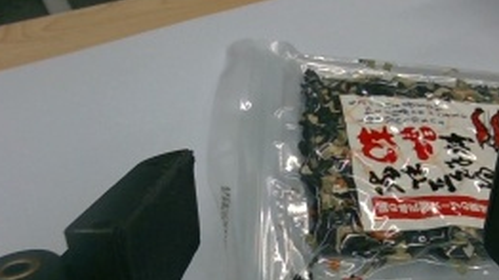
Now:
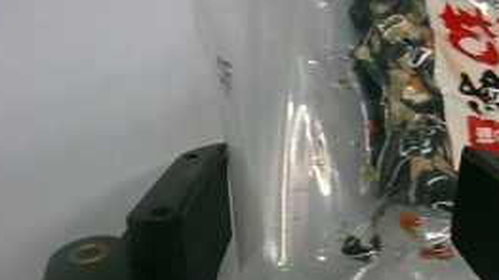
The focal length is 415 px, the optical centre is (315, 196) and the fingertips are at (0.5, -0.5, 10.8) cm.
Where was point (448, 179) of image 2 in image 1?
[360, 237]
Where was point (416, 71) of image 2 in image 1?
[341, 174]
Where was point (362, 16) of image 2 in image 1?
[305, 147]
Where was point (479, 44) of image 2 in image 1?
[382, 151]
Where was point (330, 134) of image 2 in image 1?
[286, 220]
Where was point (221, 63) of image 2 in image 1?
[224, 189]
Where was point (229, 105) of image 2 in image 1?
[228, 213]
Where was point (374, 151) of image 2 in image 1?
[312, 226]
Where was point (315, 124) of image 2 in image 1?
[277, 216]
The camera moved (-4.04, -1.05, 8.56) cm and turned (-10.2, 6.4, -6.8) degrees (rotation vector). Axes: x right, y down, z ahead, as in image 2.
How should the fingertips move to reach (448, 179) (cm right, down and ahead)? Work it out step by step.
In image 1: (360, 237)
Lens distortion: small
With the camera's turn undone = (360, 237) rotated by (10.2, -6.4, 6.8) degrees = (313, 165)
Disparity in x = 313 - 448 = -135 px
Pixels from centre = 313 - 315 = -2 px
Depth = (focal length * move right - pixels from centre * move ahead) / disparity = (415 * (-4.04) - (-2) * 8.56) / (-135) = (-1676.6 - (-17.12)) / (-135) = -1659.48 / (-135) = 12.3 cm
Right of the camera = (x - centre x) * depth / focal length = (448 - 315) * 12.3 / 415 = 3.9 cm
Down from the camera = (y - centre y) * depth / focal length = (179 - 196) * 12.3 / 415 = -0.5 cm
From the fingertips = (right, down, depth) - fingertips = (3.9, -0.5, 12.3) - (0.5, -0.5, 10.8) = (3.4, 0.0, 1.5) cm
Would closing now pinch that exact spot? maybe
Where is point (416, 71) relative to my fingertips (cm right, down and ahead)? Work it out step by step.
In image 1: (341, 174)
Lens distortion: small
With the camera's turn undone = (341, 174) rotated by (10.2, -6.4, 6.8) degrees = (302, 99)
Disparity in x = 302 - 416 = -114 px
Pixels from centre = 302 - 315 = -13 px
Depth = (focal length * move right - pixels from centre * move ahead) / disparity = (415 * (-4.04) - (-13) * 8.56) / (-114) = (-1676.6 - (-111.28)) / (-114) = -1565.32 / (-114) = 13.7 cm
Right of the camera = (x - centre x) * depth / focal length = (416 - 315) * 13.7 / 415 = 3.3 cm
Down from the camera = (y - centre y) * depth / focal length = (71 - 196) * 13.7 / 415 = -4.1 cm
From the fingertips = (right, down, depth) - fingertips = (3.3, -4.1, 13.7) - (0.5, -0.5, 10.8) = (2.8, -3.6, 2.9) cm
Would closing now pinch that exact spot? no
